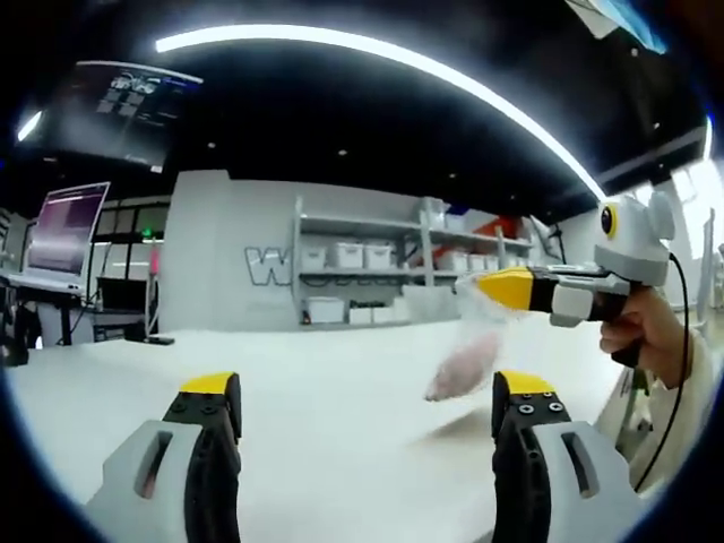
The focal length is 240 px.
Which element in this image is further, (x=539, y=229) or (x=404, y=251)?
(x=404, y=251)

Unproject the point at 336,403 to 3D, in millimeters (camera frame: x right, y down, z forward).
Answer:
(-35, 158, 255)

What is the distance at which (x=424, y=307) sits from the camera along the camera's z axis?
5.097 feet

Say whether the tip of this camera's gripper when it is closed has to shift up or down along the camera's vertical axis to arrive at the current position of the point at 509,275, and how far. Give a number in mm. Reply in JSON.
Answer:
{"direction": "up", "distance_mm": 47}

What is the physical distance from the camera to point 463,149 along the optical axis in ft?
8.96

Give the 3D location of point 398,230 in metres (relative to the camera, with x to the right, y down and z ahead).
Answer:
(0.428, -0.529, 3.050)

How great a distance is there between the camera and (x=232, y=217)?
8.811ft

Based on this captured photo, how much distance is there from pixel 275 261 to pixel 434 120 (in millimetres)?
2568

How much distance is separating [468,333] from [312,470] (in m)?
0.16

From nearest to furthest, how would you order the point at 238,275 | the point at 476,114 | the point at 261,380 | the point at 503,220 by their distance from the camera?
the point at 261,380, the point at 476,114, the point at 238,275, the point at 503,220

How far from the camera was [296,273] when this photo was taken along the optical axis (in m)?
2.32

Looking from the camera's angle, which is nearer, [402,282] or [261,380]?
[261,380]

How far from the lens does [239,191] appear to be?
9.100 feet

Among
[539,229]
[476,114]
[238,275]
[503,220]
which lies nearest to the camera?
[539,229]

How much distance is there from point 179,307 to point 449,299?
9.272 feet

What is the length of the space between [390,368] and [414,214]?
339.0 centimetres

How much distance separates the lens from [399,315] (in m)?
2.78

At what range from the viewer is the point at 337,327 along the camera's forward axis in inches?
97.71

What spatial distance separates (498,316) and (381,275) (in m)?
2.84

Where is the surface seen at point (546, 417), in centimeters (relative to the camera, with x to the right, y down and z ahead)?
(6.5, 5.3, 5.5)

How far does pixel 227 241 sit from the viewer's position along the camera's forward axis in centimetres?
262.4

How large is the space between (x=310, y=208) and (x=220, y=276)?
1499 millimetres

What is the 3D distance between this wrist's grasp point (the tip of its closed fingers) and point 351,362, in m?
0.39

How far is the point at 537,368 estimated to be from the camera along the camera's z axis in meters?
0.28

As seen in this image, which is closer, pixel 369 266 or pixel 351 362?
pixel 351 362

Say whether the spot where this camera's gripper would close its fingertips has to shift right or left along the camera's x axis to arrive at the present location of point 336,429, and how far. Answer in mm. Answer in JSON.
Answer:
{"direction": "left", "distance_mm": 24}

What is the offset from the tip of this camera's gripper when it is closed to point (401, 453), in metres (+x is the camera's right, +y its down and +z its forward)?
(0.029, 0.087, 0.018)
